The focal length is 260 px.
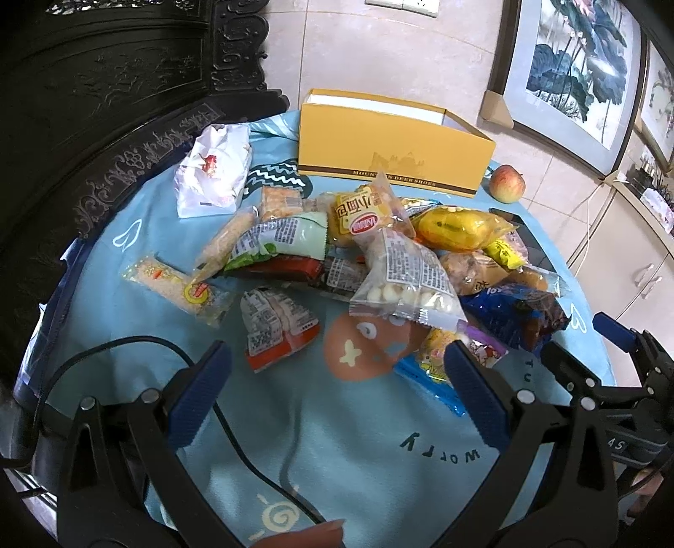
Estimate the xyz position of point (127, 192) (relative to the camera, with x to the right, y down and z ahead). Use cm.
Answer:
(-27.2, -9.9, 24.4)

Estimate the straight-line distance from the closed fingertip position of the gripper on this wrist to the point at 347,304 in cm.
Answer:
10.5

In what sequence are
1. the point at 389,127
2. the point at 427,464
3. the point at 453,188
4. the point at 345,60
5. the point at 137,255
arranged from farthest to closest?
the point at 345,60
the point at 453,188
the point at 389,127
the point at 137,255
the point at 427,464

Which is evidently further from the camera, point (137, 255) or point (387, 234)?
point (137, 255)

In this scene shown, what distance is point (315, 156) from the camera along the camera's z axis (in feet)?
1.233

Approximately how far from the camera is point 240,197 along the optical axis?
1.053 feet

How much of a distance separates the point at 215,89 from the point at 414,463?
70.8cm

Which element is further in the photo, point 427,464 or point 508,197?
point 508,197

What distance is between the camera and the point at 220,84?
1.437ft

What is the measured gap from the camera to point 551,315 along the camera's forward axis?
175 millimetres

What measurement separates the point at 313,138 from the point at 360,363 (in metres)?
0.318

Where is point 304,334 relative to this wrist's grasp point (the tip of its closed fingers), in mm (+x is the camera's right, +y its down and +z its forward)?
(-25, 16, 65)

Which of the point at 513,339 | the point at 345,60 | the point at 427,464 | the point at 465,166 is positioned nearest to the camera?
the point at 427,464

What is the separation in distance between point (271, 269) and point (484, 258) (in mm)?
205

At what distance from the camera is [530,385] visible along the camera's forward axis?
18.2 centimetres

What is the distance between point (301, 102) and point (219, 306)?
56.5cm

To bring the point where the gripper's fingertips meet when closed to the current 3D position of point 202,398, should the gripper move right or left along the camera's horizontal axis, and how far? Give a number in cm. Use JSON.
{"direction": "left", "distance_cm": 4.8}

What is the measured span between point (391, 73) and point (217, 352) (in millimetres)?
663

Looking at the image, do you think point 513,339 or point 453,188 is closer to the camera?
point 513,339

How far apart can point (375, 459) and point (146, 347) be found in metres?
0.201

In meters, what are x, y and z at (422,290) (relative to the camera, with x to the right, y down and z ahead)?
(0.059, 0.015, 0.169)

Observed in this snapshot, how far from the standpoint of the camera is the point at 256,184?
36.1 cm

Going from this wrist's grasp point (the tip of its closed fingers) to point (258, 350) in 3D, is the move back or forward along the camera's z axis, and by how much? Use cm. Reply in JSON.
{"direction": "forward", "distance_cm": 3.1}

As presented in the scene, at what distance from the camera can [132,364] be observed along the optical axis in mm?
156

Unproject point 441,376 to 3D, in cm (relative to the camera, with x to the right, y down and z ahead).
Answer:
(8.1, 8.4, 17.7)

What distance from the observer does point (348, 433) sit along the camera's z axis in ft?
0.499

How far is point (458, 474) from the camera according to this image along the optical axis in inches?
4.96
